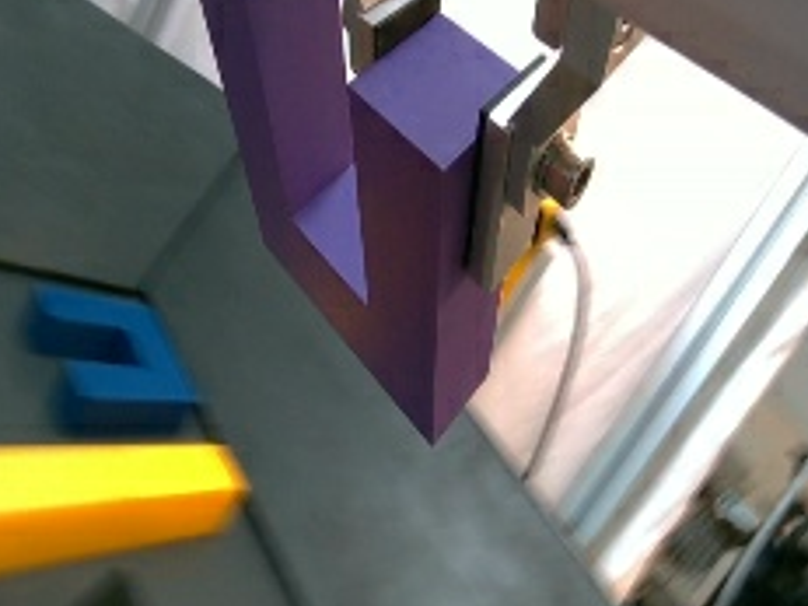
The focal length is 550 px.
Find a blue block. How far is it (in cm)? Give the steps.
Position in the image: (124, 373)
Edges: (113, 299), (113, 432)
Size in pixels = 432 − 299 = 133 px
Actual size ≈ 10.2 cm
Distance from the camera = focal length × actual size ÷ size in pixels = 550 × 10.2 ÷ 133 = 42.2 cm
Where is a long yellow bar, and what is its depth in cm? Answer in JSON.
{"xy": [33, 506], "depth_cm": 29.7}
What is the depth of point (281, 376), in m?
0.528
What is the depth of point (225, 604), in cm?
38.9
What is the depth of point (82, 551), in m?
0.338
